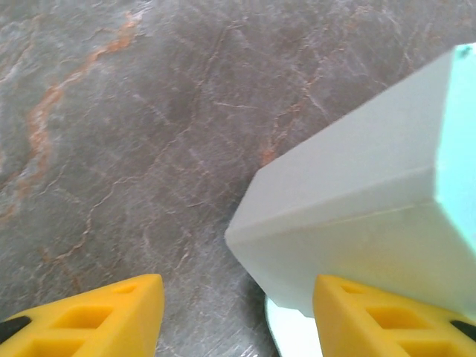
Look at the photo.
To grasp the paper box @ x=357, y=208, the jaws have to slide right.
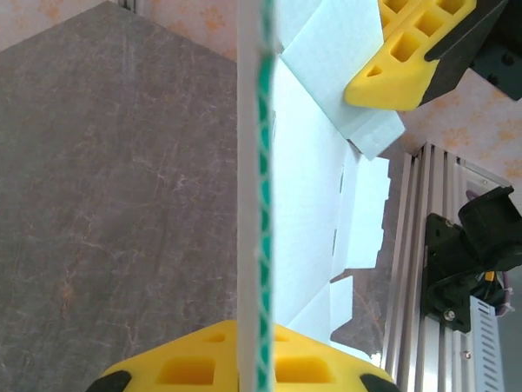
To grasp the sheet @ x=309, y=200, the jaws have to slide right.
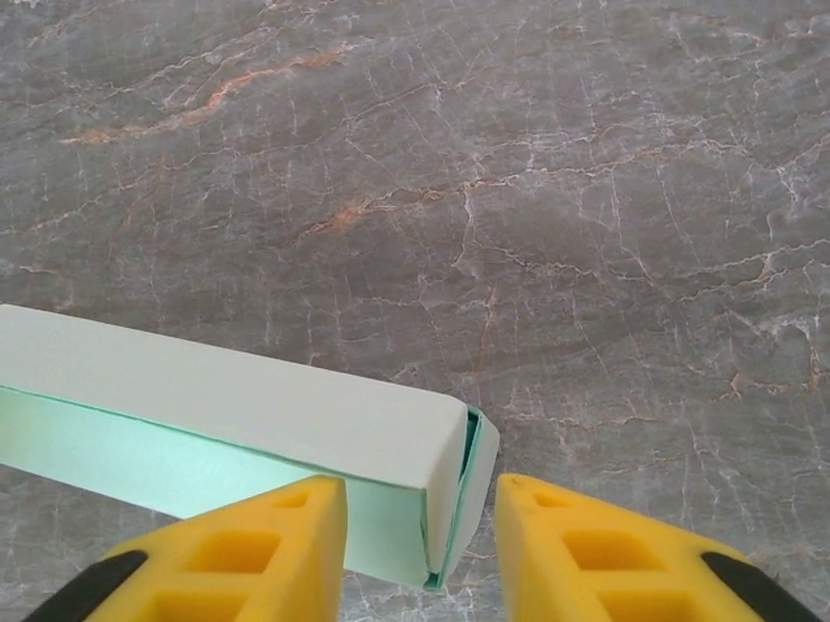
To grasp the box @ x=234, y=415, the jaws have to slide left.
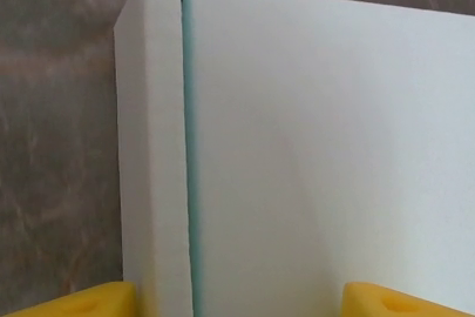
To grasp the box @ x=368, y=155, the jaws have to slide right.
